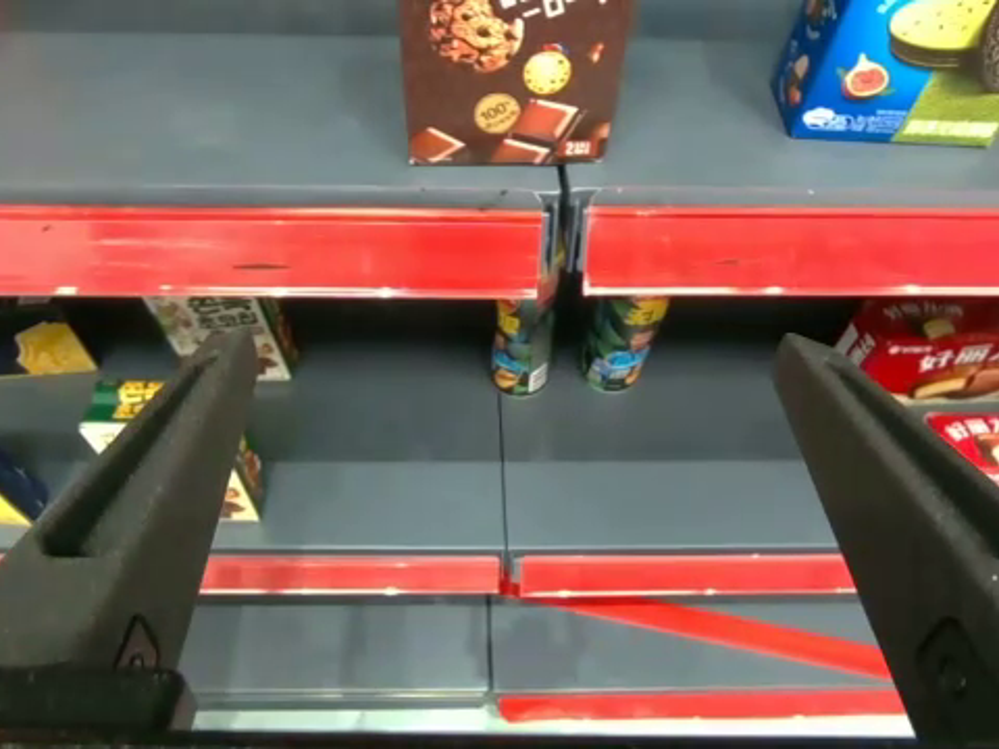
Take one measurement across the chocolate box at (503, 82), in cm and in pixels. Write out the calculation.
Physical span ≈ 9.0 cm
Edge pixels: (404, 82), (619, 82)
Span in pixels = 619 − 404 = 215 px
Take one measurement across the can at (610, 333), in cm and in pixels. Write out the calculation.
Physical span ≈ 5.9 cm
Edge pixels: (590, 325), (647, 350)
Span in pixels = √((647 − 590)² + (350 − 325)²) = 62 px
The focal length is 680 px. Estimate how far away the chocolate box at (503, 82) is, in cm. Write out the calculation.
Depth = focal length × physical span ÷ span in pixels = 680 × 9.0 ÷ 215 = 28.5 cm
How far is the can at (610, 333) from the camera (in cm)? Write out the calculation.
Depth = focal length × physical span ÷ span in pixels = 680 × 5.9 ÷ 62 = 64.7 cm
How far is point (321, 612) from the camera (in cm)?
92.9
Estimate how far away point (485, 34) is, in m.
0.27
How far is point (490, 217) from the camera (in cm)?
30.2
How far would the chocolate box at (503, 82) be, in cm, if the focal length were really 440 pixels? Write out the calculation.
Depth = focal length × physical span ÷ span in pixels = 440 × 9.0 ÷ 215 = 18.4 cm
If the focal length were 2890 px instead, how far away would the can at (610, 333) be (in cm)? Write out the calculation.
Depth = focal length × physical span ÷ span in pixels = 2890 × 5.9 ÷ 62 = 275.0 cm
